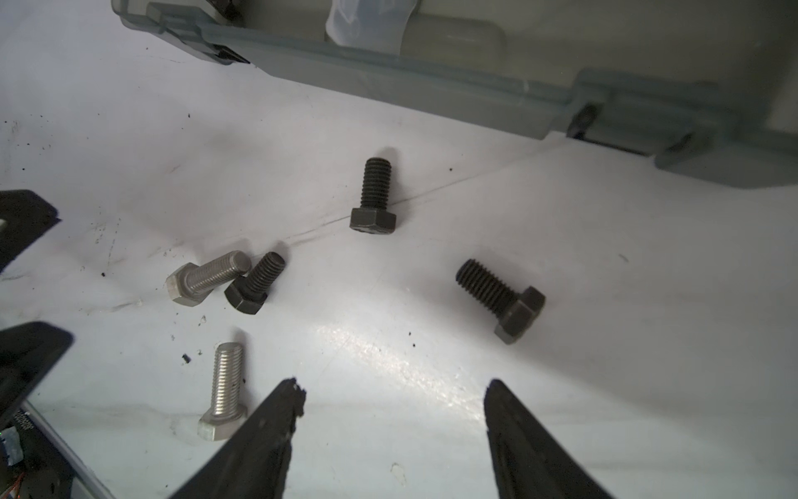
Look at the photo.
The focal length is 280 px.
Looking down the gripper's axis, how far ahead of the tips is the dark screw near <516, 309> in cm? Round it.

2

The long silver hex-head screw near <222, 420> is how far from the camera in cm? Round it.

17

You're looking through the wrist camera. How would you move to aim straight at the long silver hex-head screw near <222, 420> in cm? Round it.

left by 10, down by 8

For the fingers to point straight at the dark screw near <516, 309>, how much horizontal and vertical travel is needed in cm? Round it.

right by 5, up by 2

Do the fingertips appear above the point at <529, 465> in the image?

yes

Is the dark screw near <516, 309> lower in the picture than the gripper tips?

no

